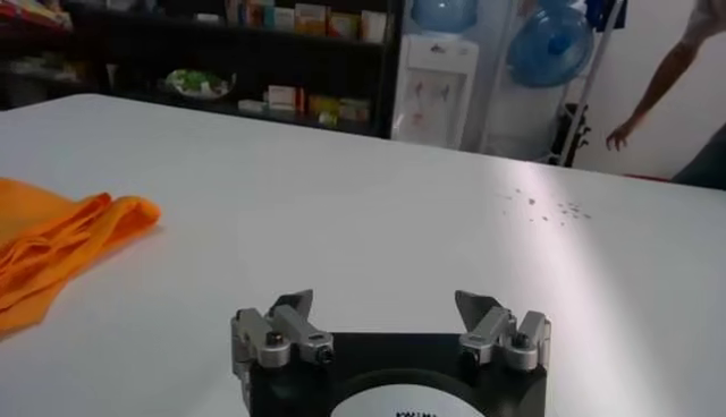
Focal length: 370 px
Query: How much is the distance from the spot at <202, 109> to the spot at <230, 104>?
A: 7 cm B: 4 cm C: 14 cm D: 28 cm
Result: C
Query: From the camera's point of view, is the spot at <617, 265> more than 50 cm away?
A: No B: Yes
Result: A
Query: I want to know how far the spot at <230, 104> is from the camera.
A: 286 cm B: 189 cm
Result: B
Query: does the spot at <202, 109> sit closer to the lens than the spot at <269, 183> does
A: Yes B: No
Result: B
Query: Estimate the distance between the camera and the spot at <370, 193>.
A: 34 cm B: 24 cm C: 48 cm
Result: C
Query: Say whether the spot at <601, 272> is located less than 21 cm from the camera that shot this.
A: No B: Yes
Result: A
